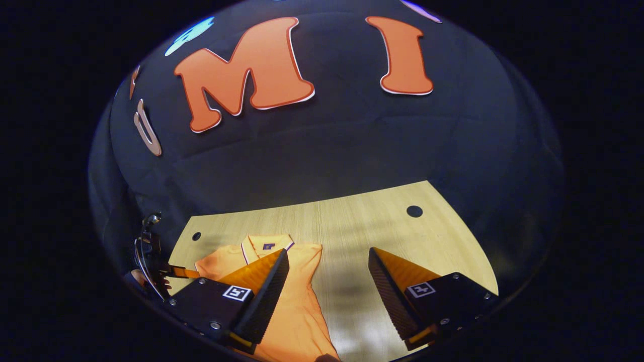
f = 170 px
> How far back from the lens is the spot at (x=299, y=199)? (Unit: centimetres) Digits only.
55.9
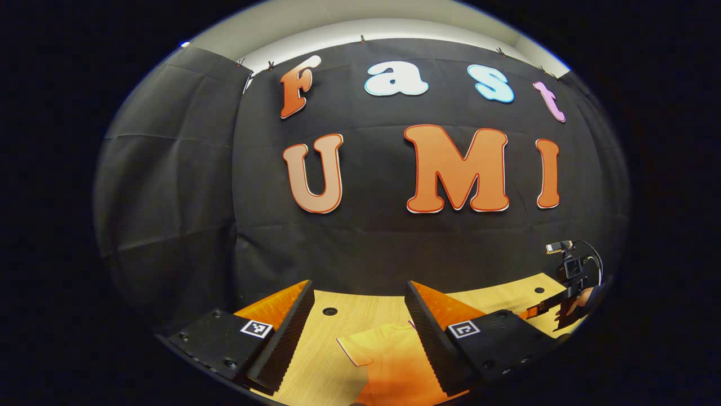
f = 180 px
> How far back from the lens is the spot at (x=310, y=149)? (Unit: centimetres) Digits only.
62.3
